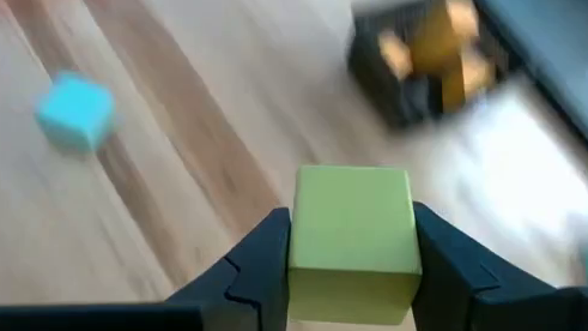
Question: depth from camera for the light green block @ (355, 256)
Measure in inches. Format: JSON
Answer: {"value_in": 3.3}

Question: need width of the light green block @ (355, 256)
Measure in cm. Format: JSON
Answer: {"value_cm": 2.8}

